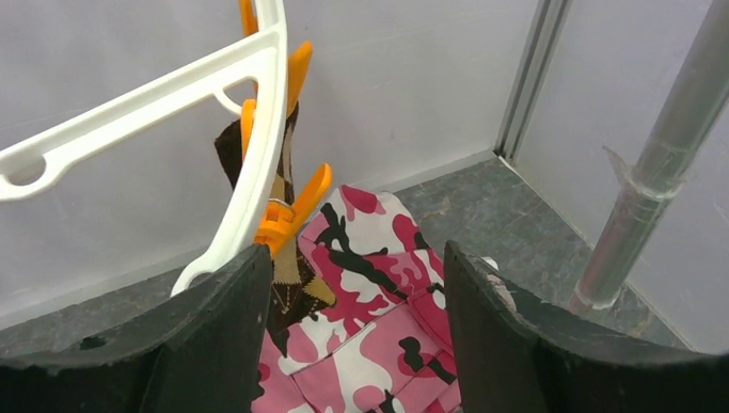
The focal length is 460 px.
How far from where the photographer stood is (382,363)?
487 millimetres

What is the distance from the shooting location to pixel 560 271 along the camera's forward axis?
603 millimetres

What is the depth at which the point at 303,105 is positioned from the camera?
0.550m

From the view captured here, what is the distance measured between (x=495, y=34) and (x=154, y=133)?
1.454 feet

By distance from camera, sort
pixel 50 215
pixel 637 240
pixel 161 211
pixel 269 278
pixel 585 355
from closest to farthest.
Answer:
1. pixel 585 355
2. pixel 269 278
3. pixel 637 240
4. pixel 50 215
5. pixel 161 211

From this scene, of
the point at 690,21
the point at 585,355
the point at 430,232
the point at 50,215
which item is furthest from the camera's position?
the point at 430,232

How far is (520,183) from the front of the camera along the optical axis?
27.87 inches

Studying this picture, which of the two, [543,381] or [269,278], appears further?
[269,278]

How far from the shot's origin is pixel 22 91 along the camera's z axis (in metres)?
0.406

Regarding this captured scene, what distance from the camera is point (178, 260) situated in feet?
2.000

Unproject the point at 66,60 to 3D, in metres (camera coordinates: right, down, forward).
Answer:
(-0.266, -0.131, 0.404)

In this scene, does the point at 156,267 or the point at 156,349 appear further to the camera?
the point at 156,267

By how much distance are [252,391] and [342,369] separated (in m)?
0.383

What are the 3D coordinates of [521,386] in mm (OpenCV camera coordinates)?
(26, 30, 78)

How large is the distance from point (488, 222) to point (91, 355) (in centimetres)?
62.8

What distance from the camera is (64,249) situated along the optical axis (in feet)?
1.772

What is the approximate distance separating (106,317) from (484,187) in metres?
0.540

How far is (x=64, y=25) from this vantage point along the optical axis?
0.385m

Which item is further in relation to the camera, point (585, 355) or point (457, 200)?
point (457, 200)

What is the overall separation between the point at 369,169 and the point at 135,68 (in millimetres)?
343

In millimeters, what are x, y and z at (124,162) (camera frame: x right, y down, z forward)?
(-261, -48, 497)

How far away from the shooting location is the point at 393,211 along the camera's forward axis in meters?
0.611

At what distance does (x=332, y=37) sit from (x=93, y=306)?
1.420ft
